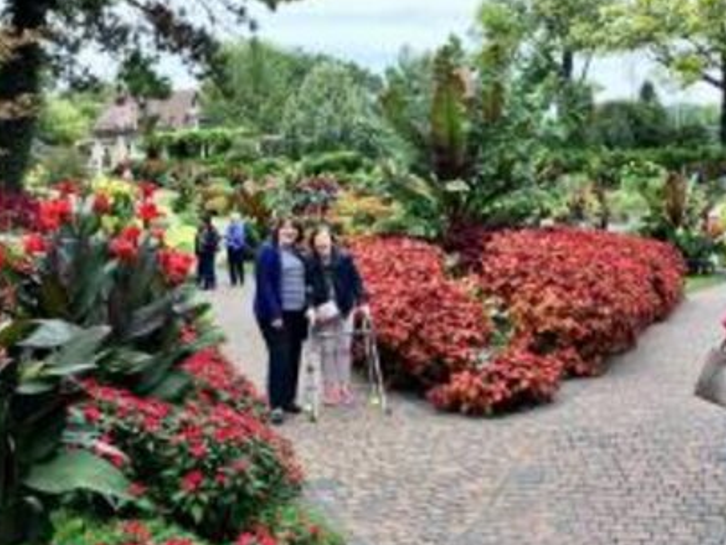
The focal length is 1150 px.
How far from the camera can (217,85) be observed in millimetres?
21002

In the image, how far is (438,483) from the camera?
783 cm

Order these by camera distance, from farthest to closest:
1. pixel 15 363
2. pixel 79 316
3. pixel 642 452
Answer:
pixel 642 452 → pixel 79 316 → pixel 15 363

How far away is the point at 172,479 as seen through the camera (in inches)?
224

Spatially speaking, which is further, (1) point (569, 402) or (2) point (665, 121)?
(2) point (665, 121)

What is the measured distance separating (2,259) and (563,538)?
3486mm

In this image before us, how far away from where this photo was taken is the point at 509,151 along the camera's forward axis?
14613mm

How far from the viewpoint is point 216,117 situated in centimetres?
7878

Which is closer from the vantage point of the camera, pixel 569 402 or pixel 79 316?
pixel 79 316

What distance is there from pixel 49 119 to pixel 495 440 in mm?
64183

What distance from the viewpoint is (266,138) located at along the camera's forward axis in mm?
59606

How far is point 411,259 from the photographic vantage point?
508 inches

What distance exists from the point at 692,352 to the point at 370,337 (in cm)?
476

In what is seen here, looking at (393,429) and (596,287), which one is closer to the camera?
(393,429)

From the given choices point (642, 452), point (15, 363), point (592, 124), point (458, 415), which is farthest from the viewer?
point (592, 124)

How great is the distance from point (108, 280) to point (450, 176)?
8.30m

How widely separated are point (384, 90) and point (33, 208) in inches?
268

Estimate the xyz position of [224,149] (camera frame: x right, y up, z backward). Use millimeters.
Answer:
(-6621, 5894, -54775)

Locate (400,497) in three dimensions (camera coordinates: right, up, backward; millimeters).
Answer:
(243, -1453, -7458)

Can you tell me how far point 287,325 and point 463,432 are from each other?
5.65ft

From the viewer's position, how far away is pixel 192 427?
597 centimetres

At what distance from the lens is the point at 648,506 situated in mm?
7162

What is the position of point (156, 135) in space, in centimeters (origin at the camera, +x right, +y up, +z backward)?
(-1007, 670, -5572)
